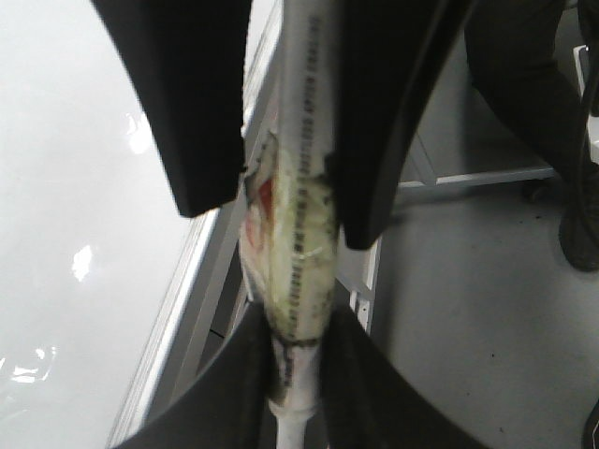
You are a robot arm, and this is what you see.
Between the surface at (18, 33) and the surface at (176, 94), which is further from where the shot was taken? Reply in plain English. Between the surface at (176, 94) and the surface at (18, 33), the one lying at greater depth is the surface at (18, 33).
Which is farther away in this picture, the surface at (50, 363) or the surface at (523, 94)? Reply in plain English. From the camera's viewpoint, the farther of the surface at (50, 363) and the surface at (523, 94) is the surface at (523, 94).
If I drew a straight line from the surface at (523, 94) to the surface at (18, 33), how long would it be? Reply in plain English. The distance of the surface at (523, 94) from the surface at (18, 33) is about 84.4 cm.
